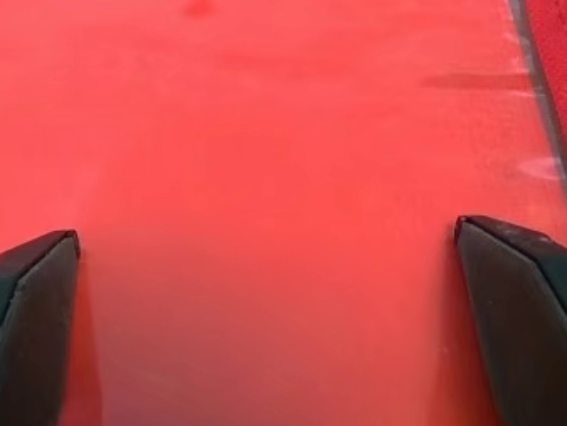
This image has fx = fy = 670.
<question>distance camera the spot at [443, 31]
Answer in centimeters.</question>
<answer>15.6</answer>
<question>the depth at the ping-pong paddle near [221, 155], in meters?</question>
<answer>0.138</answer>
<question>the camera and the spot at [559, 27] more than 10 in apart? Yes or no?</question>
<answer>no</answer>
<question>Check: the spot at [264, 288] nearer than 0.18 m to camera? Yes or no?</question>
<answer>yes</answer>
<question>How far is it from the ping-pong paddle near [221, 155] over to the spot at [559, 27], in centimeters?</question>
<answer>8.1</answer>
